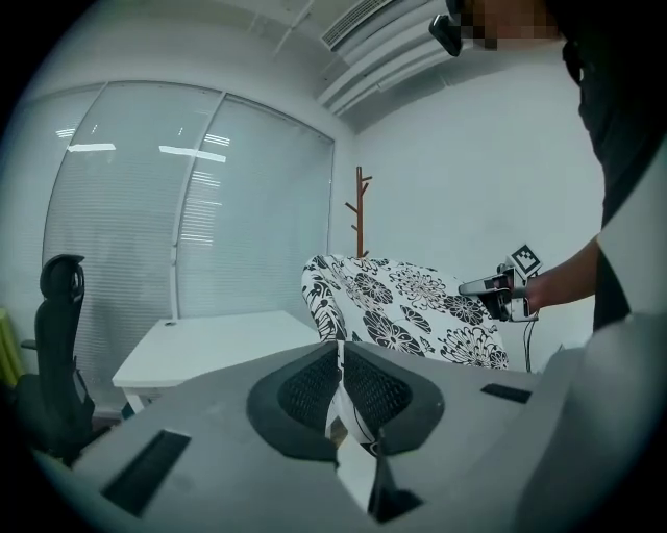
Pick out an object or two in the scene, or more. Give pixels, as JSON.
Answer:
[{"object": "cushion", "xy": [401, 306]}]

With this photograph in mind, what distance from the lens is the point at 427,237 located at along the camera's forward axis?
0.933 metres

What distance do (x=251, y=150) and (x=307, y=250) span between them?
0.961 meters

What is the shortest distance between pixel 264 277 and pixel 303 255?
39.0 cm

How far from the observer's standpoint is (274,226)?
118.1cm

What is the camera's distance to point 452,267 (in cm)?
84.1

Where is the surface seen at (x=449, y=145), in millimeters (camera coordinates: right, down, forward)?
(685, -729, 680)

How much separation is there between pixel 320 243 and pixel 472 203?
1207 mm

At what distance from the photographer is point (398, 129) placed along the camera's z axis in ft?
2.885

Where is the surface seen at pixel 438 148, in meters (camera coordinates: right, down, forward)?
(0.636, -0.732, 0.736)

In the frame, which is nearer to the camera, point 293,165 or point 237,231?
point 237,231

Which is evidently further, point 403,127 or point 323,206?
point 323,206

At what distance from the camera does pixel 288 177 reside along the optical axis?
1.226 meters

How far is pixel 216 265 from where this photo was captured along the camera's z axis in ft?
2.942

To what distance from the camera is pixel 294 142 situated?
1215 millimetres

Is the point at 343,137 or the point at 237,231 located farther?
the point at 343,137

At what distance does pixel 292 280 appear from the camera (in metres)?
1.260

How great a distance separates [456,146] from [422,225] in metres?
0.545
